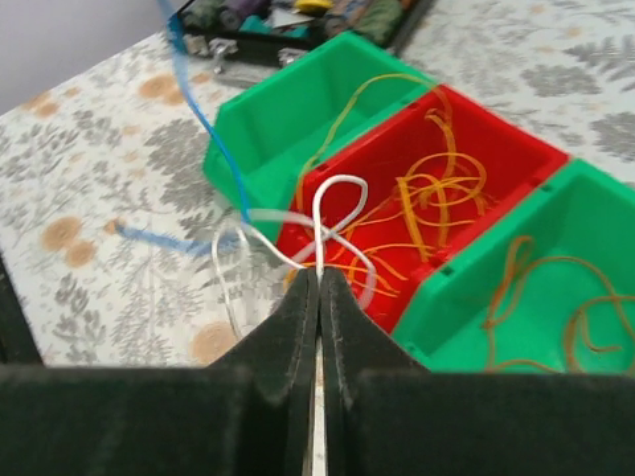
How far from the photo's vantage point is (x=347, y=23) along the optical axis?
21.72 inches

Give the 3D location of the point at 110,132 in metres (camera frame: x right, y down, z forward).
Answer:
(-0.231, -0.118, 0.577)

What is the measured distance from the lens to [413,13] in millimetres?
556

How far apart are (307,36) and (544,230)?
360 mm

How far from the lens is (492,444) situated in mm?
32

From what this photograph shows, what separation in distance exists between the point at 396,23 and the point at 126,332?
0.407m

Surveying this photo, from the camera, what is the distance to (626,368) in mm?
323

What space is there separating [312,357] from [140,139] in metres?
0.524

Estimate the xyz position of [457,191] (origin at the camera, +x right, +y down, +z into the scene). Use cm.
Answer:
(11.5, -3.9, 42.5)

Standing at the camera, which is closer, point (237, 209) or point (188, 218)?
point (237, 209)

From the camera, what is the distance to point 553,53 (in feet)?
1.709

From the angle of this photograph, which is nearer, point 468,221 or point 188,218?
point 468,221

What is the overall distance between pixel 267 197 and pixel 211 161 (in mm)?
59

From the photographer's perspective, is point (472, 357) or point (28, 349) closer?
point (472, 357)

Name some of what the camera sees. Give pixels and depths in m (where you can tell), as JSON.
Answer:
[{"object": "white cable", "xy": [340, 191]}, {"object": "red bin", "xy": [524, 160], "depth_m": 0.358}]

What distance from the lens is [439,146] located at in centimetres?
41.5

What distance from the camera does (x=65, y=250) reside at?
0.480m

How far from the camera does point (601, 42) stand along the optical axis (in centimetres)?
51.7
